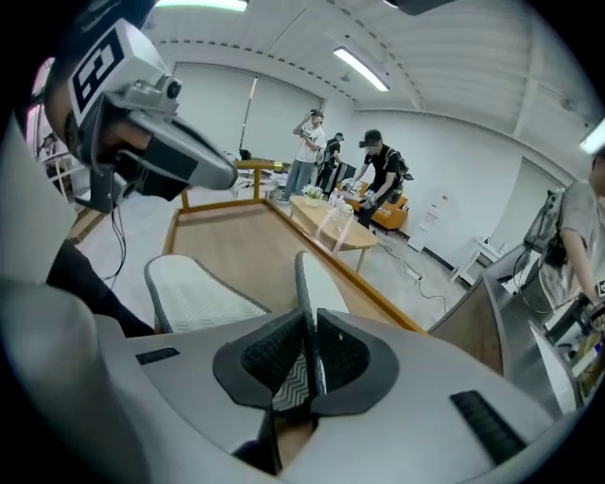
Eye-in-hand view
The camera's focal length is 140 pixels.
Between the spot at pixel (348, 179) and the spot at pixel (394, 153), what's closest to the camera?
The spot at pixel (394, 153).
closer one? the spot at pixel (399, 218) / the spot at pixel (424, 239)
The spot at pixel (424, 239).
I wonder if the spot at pixel (220, 224) is further away from the camera than the spot at pixel (273, 147). (Y/N)
N.
I want to know how far the spot at pixel (345, 130) is from the camera.
10.9 ft.
